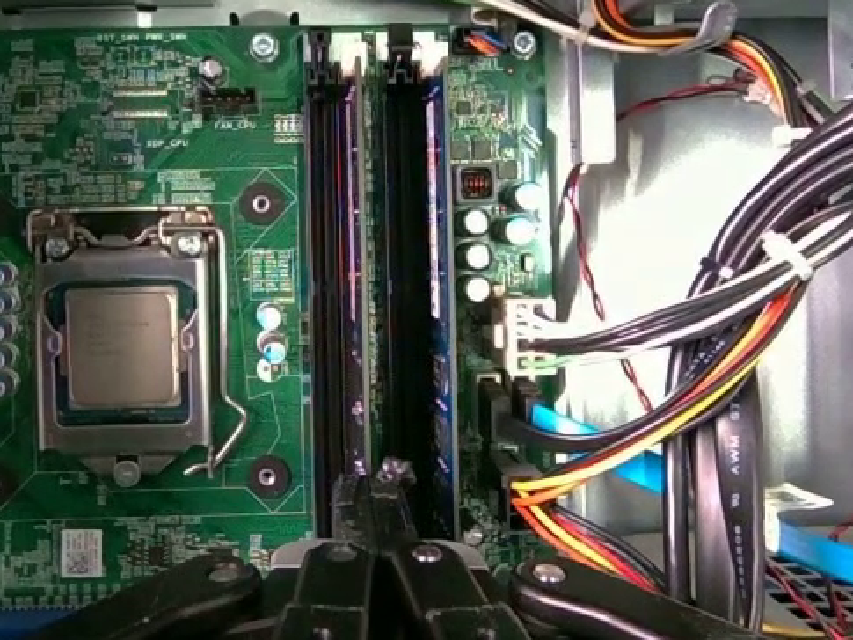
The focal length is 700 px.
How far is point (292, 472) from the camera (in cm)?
19.2
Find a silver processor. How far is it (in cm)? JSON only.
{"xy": [122, 349], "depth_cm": 18.6}
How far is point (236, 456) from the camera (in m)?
0.192
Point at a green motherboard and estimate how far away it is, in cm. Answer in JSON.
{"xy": [97, 87], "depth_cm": 19.3}
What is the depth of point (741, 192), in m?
0.214
